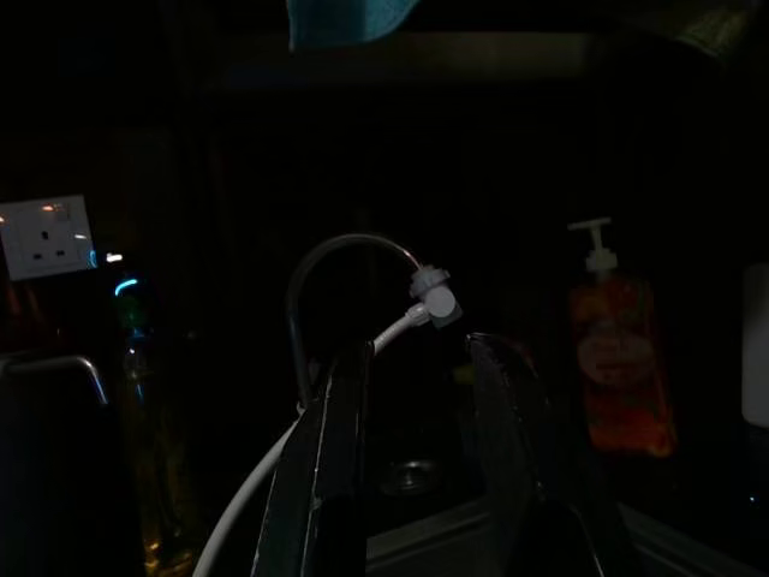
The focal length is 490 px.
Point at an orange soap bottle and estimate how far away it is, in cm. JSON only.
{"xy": [623, 378], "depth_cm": 53.9}
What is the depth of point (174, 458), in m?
0.469
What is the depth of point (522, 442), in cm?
7.1
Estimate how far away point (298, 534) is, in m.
0.061
